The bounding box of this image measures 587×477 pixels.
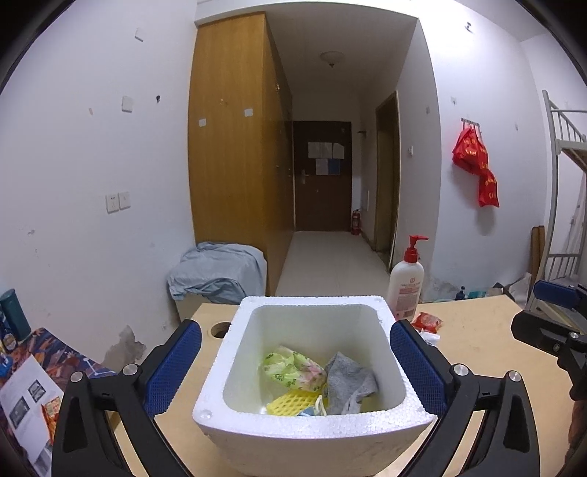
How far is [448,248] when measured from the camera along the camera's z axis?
57.55 inches

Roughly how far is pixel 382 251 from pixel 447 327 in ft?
8.93

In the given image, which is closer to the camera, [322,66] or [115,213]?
[115,213]

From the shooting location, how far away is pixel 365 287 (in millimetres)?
2171

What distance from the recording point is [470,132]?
1.08 metres

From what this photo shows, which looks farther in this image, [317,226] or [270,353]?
[317,226]

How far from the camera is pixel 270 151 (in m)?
1.77

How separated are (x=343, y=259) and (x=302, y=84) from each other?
2838 mm

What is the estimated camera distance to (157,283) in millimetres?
1202

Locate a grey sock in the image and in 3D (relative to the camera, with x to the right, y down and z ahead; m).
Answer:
(349, 382), at (0.063, 0.146, 0.227)

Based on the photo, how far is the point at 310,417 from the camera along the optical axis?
0.12 meters

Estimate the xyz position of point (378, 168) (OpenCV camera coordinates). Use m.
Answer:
(1.100, -1.146, 2.663)

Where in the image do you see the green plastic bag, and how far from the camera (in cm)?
(290,371), 25.6 cm

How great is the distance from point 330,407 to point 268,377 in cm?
8.7

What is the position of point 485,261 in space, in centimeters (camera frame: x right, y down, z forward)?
(167.6, 5.3, 145.8)

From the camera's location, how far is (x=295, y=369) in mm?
260

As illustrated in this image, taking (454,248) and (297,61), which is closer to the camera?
(454,248)

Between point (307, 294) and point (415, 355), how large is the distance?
2015 mm

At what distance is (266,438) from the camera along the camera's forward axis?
0.11 m

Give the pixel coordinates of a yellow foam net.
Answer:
[290, 402]
